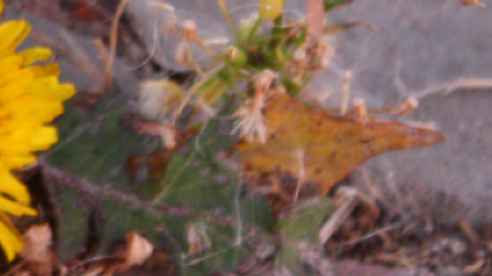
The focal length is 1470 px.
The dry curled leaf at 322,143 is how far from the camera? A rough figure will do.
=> 209 millimetres
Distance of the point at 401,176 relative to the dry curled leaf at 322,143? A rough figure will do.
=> 31 millimetres
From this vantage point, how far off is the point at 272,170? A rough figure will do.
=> 215 millimetres
